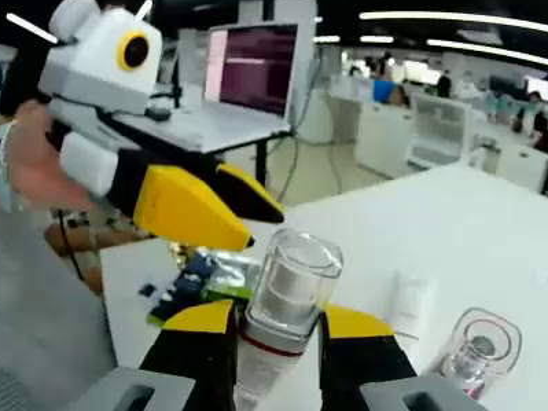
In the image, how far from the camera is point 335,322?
9.3cm

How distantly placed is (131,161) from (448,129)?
2057mm

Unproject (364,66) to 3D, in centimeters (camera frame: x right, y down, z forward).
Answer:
(152.2, -229.2, 429.9)

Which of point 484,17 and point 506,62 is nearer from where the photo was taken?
point 484,17

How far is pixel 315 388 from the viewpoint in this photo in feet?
0.784

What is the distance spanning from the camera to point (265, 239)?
0.474 meters

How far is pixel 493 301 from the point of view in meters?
0.323

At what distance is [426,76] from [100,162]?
528.7 cm

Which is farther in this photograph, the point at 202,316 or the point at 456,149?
the point at 456,149

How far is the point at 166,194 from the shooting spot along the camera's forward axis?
0.107 m

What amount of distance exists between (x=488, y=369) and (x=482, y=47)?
581.6 centimetres

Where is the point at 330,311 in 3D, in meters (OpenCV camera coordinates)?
(0.020, 0.039, 0.101)

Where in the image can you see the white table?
(540, 282)

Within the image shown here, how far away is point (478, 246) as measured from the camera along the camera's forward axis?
1.497 ft

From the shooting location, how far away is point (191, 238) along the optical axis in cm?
11.1

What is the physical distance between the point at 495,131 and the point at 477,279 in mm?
2594

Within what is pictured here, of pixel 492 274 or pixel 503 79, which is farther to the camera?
pixel 503 79

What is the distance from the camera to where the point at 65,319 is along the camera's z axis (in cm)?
22.6

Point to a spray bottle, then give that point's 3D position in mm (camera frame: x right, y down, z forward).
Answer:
(275, 319), at (0, 41, 98)
